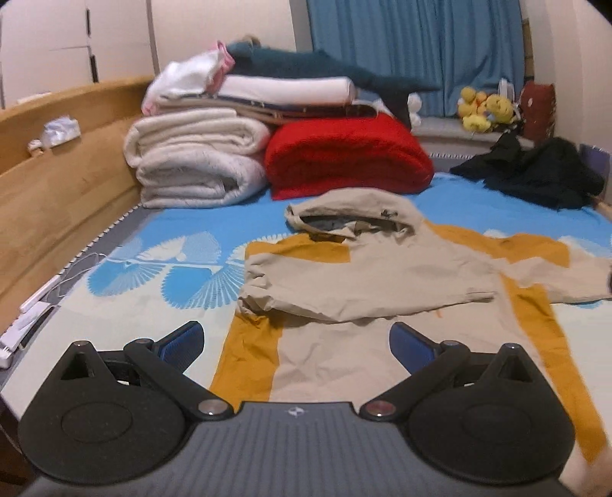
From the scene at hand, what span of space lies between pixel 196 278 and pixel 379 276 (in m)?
0.415

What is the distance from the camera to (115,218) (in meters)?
0.996

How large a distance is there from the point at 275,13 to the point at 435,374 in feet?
5.130

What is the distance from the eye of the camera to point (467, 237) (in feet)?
1.950

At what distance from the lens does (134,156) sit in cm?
101.1

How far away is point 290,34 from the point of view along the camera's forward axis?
1.077 m

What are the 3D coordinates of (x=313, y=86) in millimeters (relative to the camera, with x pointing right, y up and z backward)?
(41, 591, -863)

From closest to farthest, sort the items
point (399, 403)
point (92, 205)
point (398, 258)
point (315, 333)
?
1. point (399, 403)
2. point (315, 333)
3. point (398, 258)
4. point (92, 205)

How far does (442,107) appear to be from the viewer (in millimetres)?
1631

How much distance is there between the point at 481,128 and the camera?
1.130m

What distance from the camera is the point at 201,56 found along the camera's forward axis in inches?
34.33

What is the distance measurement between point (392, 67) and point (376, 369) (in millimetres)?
1984

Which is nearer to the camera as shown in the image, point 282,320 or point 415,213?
point 282,320

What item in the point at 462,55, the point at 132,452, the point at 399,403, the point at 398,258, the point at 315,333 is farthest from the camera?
the point at 462,55

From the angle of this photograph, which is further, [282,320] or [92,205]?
[92,205]

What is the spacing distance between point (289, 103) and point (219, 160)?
31.8 centimetres

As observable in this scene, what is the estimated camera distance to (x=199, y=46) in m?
1.150

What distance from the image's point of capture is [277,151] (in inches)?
34.71

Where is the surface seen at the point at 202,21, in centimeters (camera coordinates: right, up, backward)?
(-52.6, 126.0, -105.9)

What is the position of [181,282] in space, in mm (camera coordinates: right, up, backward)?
(-286, -62, -635)

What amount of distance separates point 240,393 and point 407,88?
3.499 feet

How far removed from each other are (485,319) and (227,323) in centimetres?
47.1

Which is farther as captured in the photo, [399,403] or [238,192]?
[238,192]
